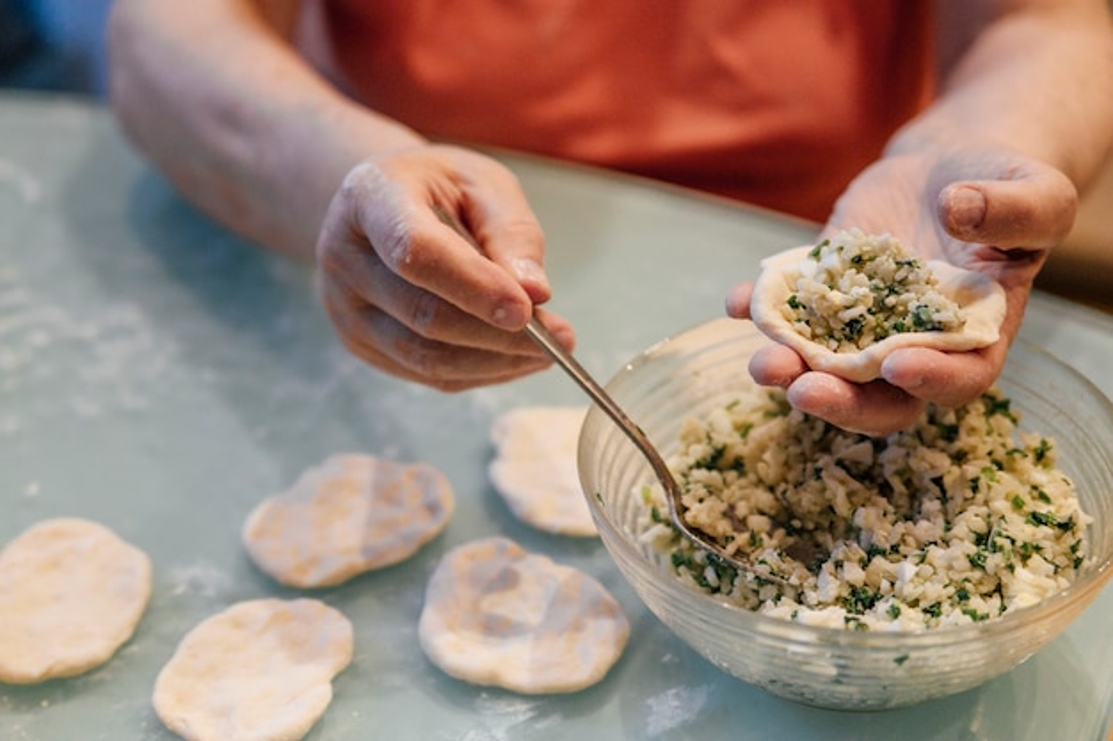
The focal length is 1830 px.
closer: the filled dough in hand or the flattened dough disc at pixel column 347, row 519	The filled dough in hand.
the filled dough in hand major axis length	0.087 m.
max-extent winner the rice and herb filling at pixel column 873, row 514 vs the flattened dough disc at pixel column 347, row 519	The rice and herb filling.
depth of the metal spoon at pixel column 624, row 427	0.651 m.
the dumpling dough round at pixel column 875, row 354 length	0.088 m.
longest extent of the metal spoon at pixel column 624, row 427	0.182 m.
